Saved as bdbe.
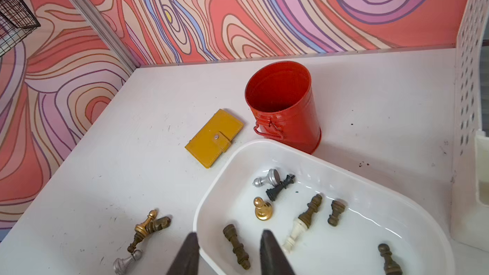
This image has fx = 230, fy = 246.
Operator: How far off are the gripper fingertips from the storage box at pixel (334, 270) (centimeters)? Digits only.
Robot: 24.9
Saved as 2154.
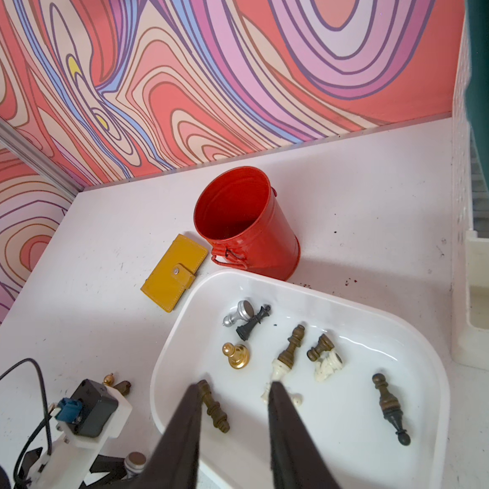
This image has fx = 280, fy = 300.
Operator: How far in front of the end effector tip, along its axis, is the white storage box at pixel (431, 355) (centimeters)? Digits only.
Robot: 8.6
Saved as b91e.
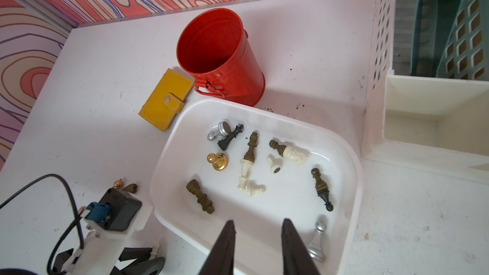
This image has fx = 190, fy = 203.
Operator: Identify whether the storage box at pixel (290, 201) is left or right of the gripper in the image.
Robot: right
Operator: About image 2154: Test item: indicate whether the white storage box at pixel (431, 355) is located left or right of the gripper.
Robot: right
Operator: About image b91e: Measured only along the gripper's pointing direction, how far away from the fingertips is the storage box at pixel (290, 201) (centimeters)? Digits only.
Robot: 12.5
